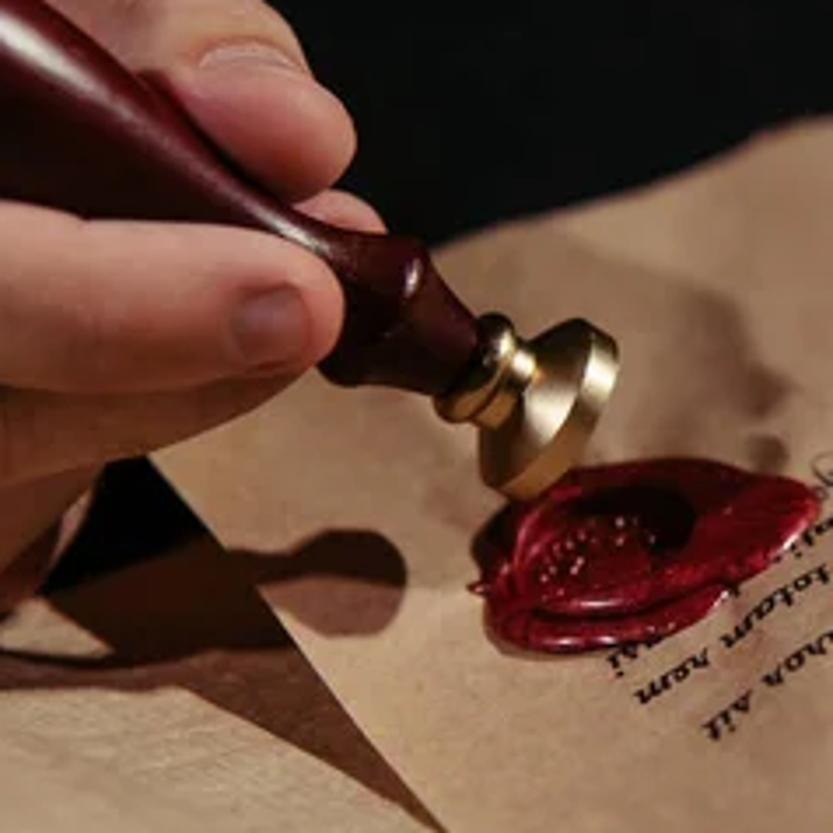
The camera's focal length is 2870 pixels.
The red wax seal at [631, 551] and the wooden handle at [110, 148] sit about three inches from each other.
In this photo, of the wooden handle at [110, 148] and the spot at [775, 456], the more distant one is the spot at [775, 456].
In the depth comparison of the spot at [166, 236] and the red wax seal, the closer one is the spot at [166, 236].
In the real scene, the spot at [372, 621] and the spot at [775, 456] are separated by two inches, point to point.
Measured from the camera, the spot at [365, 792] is thirteen inches away.
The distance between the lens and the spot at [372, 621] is thirteen inches.
